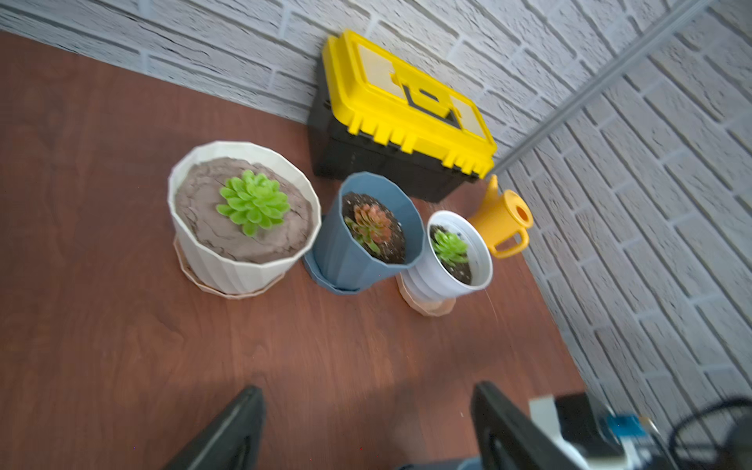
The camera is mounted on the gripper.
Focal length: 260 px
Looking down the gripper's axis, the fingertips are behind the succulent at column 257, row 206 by 0.19 meters.
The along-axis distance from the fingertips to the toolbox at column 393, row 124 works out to 0.40 meters.
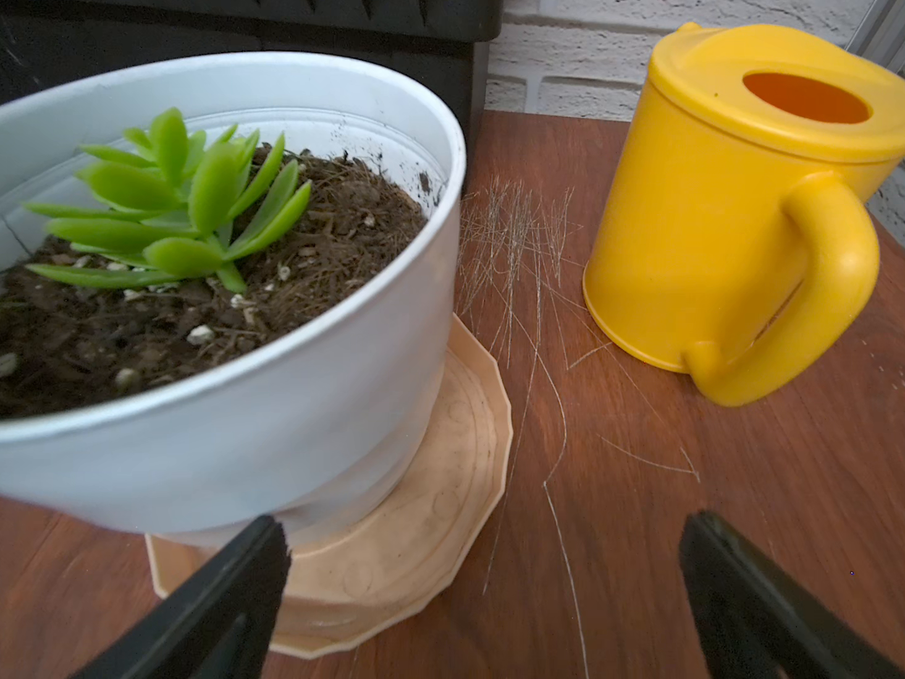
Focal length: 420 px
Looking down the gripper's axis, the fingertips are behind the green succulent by 0.06 meters.
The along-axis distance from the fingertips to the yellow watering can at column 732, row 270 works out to 0.09 meters.
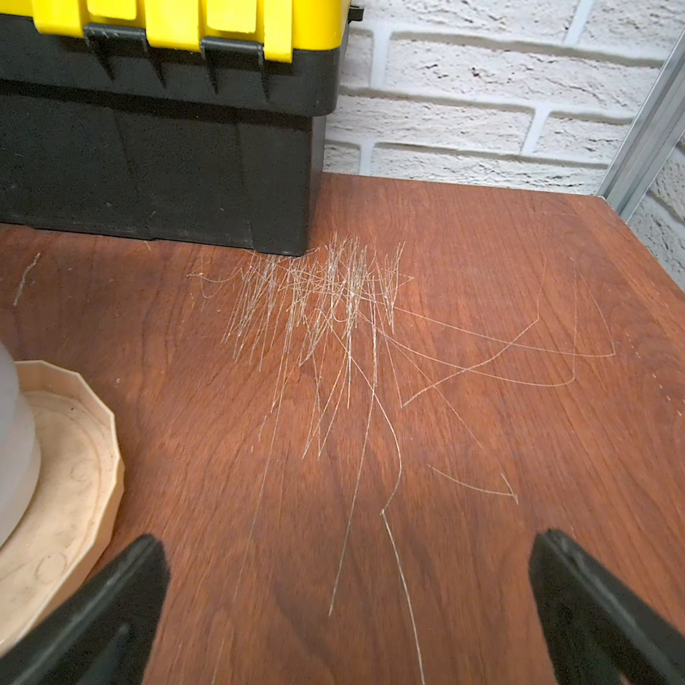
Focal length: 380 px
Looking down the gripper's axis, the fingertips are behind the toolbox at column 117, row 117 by 0.18 meters.
